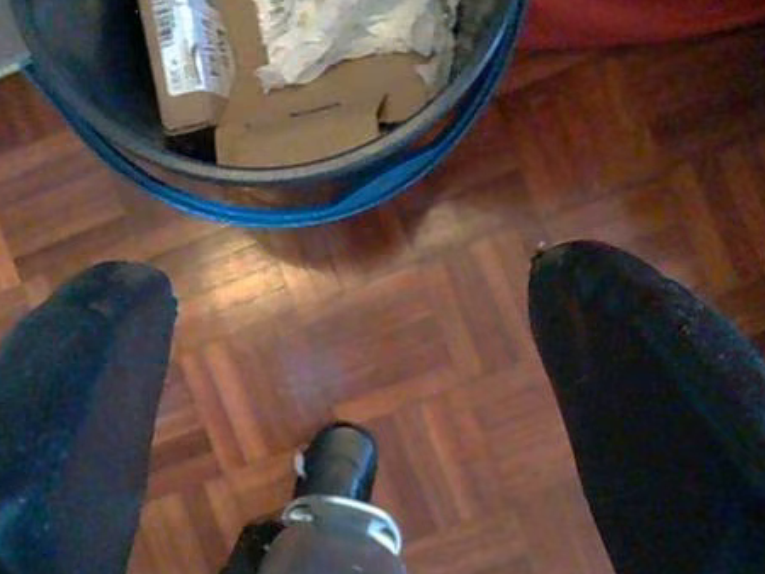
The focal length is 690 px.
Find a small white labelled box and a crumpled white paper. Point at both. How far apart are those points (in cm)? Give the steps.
Small white labelled box: pixel (182, 41), depth ≈ 48.3 cm
Crumpled white paper: pixel (362, 5), depth ≈ 46.8 cm
Gap in the image plane ≈ 12.8 cm
Depth gap = 48.3 - 46.8 = 1.5 cm
Distance = √(gap in the image plane² + depth gap²) = √(12.8² + 1.5²) = 12.9 cm
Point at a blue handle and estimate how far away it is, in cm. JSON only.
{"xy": [289, 216], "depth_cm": 46.8}
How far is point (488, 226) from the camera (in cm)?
65.0
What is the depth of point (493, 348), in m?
0.653
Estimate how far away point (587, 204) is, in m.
0.644
